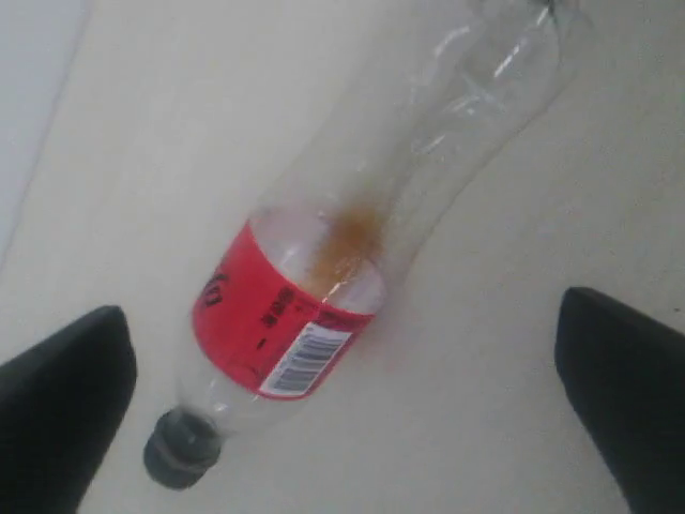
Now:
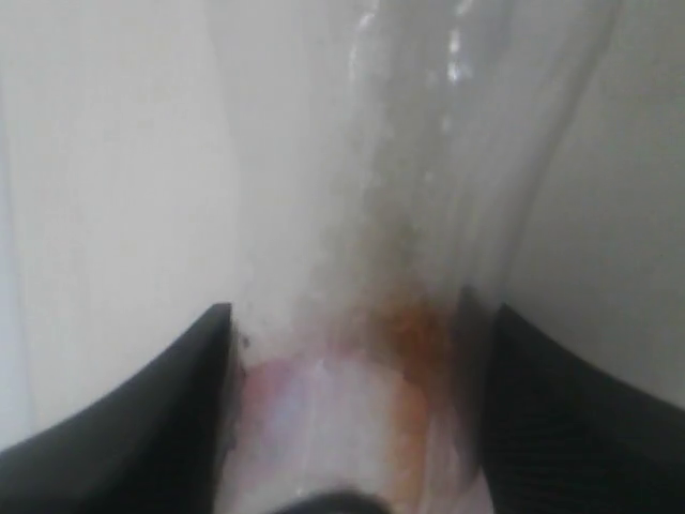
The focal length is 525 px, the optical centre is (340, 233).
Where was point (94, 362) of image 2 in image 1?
[120, 249]
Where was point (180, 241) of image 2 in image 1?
[238, 170]
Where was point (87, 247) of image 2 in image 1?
[148, 160]
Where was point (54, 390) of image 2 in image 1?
[63, 268]
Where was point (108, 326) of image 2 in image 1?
[147, 222]
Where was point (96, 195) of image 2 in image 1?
[174, 124]
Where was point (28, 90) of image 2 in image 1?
[135, 35]
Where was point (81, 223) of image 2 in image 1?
[150, 141]
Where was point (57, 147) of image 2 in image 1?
[148, 82]
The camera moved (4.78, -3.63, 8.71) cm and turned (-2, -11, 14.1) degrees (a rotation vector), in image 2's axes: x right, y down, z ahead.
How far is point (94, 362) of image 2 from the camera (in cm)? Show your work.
Same point in image 1: (120, 249)
Lens distortion: small
Corrected for the turn = (120, 249) rotated by (2, 11, -14.1) degrees = (238, 268)
Parallax in x = 238 − 94 = 144 px
Pixels from centre = 238 − 340 = -102 px
Depth = (focal length × move right − pixels from centre × move ahead) ÷ parallax = (525 × 4.78 − (-102) × 8.71) ÷ 144 = (2509.5 − (-888.42)) ÷ 144 = 3397.92 ÷ 144 = 23.6 cm
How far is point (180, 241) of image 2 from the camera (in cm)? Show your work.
Same point in image 1: (238, 170)
Lens distortion: small
Corrected for the turn = (238, 170) rotated by (2, 11, -14.1) degrees = (325, 167)
Parallax in x = 325 − 180 = 145 px
Pixels from centre = 325 − 340 = -15 px
Depth = (focal length × move right − pixels from centre × move ahead) ÷ parallax = (525 × 4.78 − (-15) × 8.71) ÷ 145 = (2509.5 − (-130.65)) ÷ 145 = 2640.15 ÷ 145 = 18.2 cm
